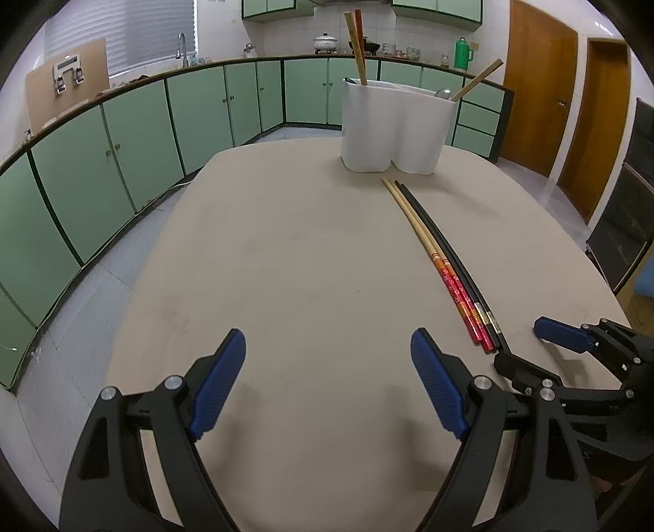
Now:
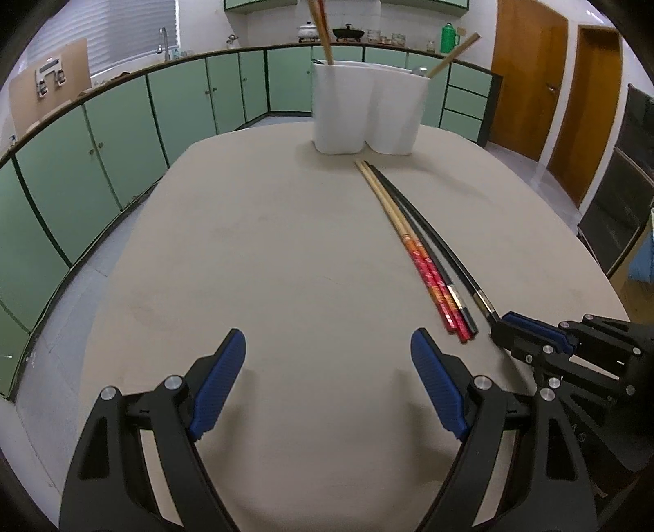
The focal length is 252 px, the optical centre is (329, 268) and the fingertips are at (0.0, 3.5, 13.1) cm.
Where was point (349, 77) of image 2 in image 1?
[380, 98]
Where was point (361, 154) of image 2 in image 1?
[387, 173]
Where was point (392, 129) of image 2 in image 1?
[417, 150]
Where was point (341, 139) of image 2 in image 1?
[370, 158]
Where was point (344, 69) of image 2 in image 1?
[376, 90]
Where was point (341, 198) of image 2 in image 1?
[368, 215]
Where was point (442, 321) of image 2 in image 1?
[468, 334]
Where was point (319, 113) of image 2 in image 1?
[349, 131]
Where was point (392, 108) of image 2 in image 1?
[418, 130]
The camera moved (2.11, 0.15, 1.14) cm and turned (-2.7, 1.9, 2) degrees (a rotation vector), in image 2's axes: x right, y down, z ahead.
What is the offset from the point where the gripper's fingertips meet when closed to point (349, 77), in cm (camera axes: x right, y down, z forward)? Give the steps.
Same point in image 1: (380, 98)
Lens distortion: too large to triangulate
Estimated depth ≈ 20.9 cm
Right of the camera ≈ 2.1 cm
Down from the camera ≈ -20.1 cm
Offset = (right, down, depth) - fingertips = (2.1, -20.1, 20.9) - (0.0, 3.5, 13.1) = (2.1, -23.6, 7.8) cm
Is that point where the fingertips would close? no
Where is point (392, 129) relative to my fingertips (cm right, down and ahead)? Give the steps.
Same point in image 1: (417, 150)
Lens distortion: too large to triangulate
Estimated depth ≈ 27.3 cm
Right of the camera ≈ 7.8 cm
Down from the camera ≈ -17.3 cm
Offset = (right, down, depth) - fingertips = (7.8, -17.3, 27.3) - (0.0, 3.5, 13.1) = (7.8, -20.8, 14.2) cm
Is that point where the fingertips would close? no
